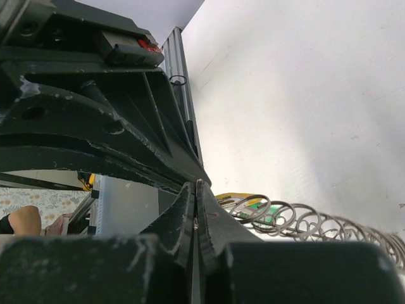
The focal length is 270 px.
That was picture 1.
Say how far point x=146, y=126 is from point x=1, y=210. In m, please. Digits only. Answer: 2.754
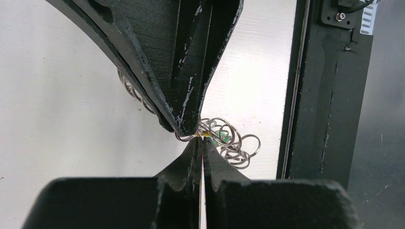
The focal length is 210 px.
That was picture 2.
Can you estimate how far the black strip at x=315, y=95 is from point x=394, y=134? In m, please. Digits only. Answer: 0.198
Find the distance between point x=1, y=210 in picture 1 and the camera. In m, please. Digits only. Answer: 2.270
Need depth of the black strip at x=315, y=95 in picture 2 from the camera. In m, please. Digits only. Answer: 0.359
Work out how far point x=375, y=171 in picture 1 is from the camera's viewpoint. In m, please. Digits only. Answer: 0.252
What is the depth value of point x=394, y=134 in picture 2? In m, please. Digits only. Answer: 0.402
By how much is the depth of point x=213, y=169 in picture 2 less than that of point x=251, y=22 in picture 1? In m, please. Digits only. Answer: 0.388
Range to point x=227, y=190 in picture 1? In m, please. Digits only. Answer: 0.407
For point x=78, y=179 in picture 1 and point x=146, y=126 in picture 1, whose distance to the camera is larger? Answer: point x=78, y=179 in picture 1
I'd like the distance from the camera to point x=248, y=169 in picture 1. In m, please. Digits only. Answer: 0.383
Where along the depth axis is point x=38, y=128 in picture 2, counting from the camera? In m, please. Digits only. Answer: 0.279
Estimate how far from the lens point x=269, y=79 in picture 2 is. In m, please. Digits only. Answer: 0.337
